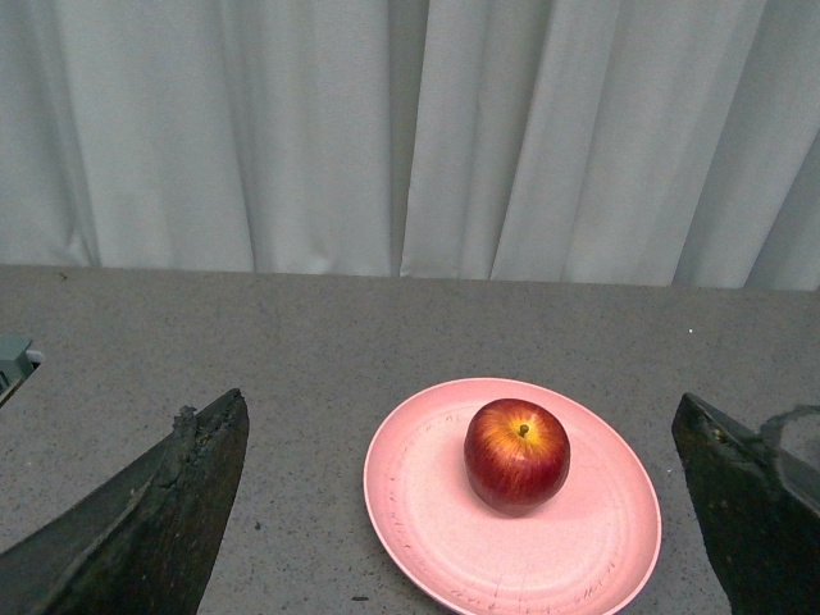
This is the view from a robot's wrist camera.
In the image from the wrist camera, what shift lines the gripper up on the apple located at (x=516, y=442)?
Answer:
2.6 in right, 7.6 in down
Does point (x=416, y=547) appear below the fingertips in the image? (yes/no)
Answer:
yes
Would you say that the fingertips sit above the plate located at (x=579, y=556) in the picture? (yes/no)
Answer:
yes
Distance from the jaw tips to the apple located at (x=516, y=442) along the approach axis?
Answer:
roughly 7.5 in
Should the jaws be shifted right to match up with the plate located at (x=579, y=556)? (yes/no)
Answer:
yes
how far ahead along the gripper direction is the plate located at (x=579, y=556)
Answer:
roughly 6.0 in
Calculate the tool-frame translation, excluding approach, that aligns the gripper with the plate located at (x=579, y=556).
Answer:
4.5 in right, 10.5 in down
